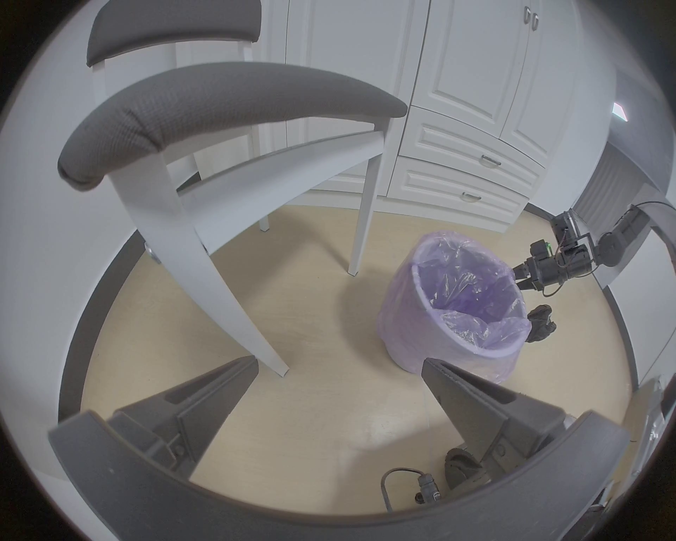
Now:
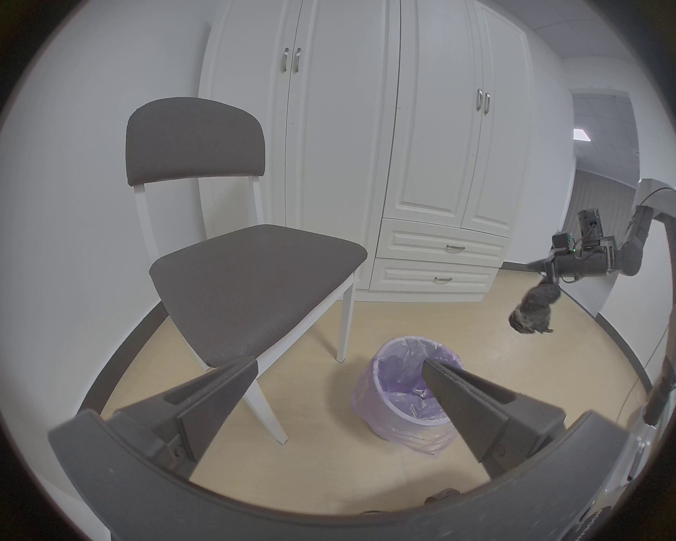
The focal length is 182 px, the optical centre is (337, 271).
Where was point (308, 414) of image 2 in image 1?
[313, 338]
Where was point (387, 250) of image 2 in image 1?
[413, 148]
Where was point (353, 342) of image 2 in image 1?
[367, 254]
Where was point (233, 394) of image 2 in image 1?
on the gripper
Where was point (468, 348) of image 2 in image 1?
hidden
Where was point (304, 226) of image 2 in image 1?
hidden
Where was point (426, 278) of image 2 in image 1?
[454, 191]
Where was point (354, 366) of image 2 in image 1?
[370, 280]
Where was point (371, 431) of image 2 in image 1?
[390, 360]
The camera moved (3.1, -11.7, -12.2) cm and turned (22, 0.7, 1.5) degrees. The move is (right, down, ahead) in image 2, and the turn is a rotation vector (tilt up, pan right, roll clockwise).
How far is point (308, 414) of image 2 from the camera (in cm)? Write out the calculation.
Same point in image 1: (313, 338)
Lens distortion: too large to triangulate
Depth by eye ≈ 44.4 cm
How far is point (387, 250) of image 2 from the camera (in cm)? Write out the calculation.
Same point in image 1: (413, 148)
Lens distortion: too large to triangulate
Depth by eye ≈ 80.4 cm
